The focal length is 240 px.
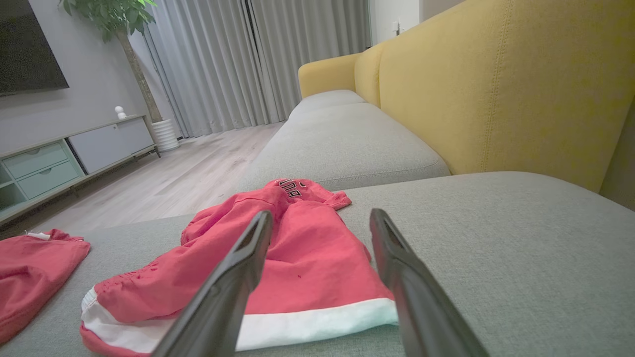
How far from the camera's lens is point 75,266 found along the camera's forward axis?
332 millimetres

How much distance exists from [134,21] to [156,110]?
923 millimetres

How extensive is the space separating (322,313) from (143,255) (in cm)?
28.2

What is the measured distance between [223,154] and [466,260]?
2.454m

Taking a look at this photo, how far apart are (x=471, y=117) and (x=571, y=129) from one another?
0.182 metres

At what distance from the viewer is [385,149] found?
630mm

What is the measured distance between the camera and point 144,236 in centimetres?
39.2

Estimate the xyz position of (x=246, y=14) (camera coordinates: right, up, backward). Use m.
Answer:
(-0.901, 2.336, -3.043)

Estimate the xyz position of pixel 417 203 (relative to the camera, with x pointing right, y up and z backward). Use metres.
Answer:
(0.141, -0.007, -0.346)

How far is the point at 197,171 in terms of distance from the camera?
2032 millimetres

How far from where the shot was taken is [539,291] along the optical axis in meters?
0.194

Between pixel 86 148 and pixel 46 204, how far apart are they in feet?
1.961

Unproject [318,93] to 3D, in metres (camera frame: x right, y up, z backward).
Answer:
(0.002, 1.061, -2.473)

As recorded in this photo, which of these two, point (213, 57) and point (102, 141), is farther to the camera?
point (213, 57)

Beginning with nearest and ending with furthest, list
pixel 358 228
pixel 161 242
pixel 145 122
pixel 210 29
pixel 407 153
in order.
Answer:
pixel 358 228
pixel 161 242
pixel 407 153
pixel 145 122
pixel 210 29

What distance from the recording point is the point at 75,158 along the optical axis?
1.856 m

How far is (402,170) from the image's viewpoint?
566 mm

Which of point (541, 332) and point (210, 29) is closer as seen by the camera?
point (541, 332)

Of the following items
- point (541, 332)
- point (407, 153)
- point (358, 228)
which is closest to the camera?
point (541, 332)

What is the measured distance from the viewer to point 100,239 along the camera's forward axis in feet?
1.374

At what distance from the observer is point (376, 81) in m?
1.491

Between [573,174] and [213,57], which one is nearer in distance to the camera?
[573,174]

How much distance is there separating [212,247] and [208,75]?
152.50 inches
